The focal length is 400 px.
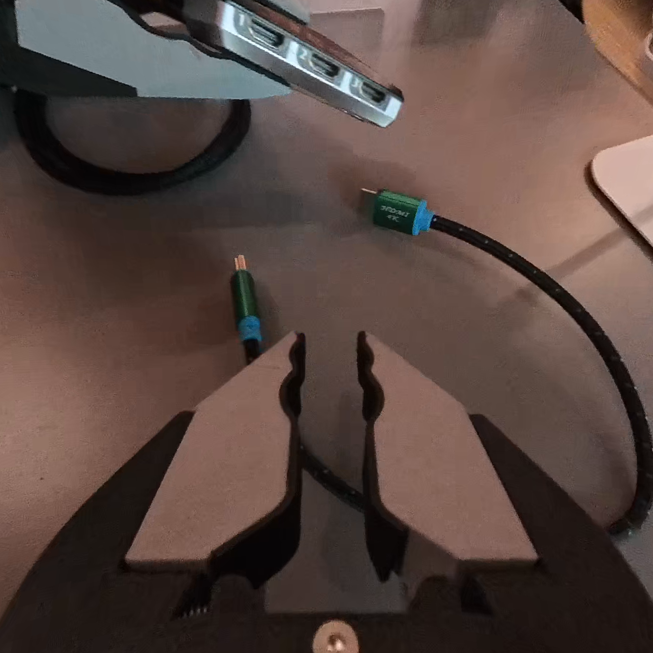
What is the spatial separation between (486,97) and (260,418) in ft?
1.038

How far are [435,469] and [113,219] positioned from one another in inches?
8.37

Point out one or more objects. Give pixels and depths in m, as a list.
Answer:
- table [14, 310]: 0.187 m
- switch [311, 64]: 0.178 m

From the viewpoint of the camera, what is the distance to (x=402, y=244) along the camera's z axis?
23.3cm

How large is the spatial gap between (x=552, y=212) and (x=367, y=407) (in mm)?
220

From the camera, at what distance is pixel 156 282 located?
203mm

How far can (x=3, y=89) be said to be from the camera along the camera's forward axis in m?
0.256

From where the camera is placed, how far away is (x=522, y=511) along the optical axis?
6.8 centimetres

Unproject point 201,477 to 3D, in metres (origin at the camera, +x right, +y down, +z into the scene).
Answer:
(-0.024, 0.030, 0.075)

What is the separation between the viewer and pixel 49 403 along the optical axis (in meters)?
0.167

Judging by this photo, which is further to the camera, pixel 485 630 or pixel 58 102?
pixel 58 102

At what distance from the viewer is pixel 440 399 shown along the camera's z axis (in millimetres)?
98

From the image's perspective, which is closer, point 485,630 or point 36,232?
point 485,630

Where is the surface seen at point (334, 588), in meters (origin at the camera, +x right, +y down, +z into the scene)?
(0.003, 0.102, 0.143)

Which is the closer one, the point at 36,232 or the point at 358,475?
the point at 358,475

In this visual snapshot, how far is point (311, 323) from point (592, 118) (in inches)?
10.98

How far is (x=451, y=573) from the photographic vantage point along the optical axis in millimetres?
58

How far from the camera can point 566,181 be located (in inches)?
10.85
